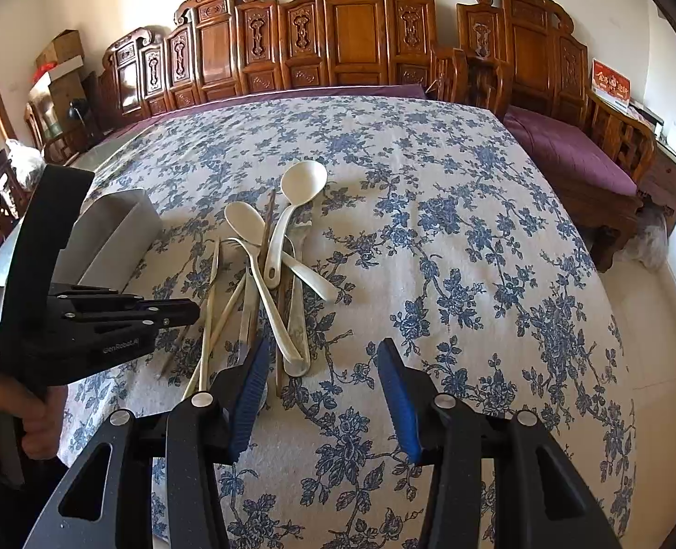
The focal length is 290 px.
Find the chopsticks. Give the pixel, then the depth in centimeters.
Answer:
(227,312), 22.2 centimeters

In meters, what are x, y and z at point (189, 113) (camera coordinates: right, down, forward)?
(-0.710, -0.791, 1.096)

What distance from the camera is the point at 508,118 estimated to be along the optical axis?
2.358 feet

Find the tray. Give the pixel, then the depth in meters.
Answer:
(116, 236), 0.232 meters

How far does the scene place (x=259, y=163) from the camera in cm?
38.7

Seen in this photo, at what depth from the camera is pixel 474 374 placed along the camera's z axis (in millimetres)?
180

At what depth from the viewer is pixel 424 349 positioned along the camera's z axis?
0.197 metres

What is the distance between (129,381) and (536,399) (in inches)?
12.78

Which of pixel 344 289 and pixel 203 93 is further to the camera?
pixel 203 93

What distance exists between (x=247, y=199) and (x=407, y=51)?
44.95 inches

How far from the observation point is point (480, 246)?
0.258 metres

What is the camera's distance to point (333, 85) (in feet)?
3.603

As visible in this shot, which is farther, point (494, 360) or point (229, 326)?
point (229, 326)

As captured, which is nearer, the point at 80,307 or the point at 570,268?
the point at 80,307

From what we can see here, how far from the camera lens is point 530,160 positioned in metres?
0.382

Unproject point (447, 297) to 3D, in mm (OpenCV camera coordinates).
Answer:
(91, 19, 225)

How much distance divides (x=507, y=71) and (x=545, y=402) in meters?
0.790

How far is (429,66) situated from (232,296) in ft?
4.185

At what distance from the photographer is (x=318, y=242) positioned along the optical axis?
273 millimetres
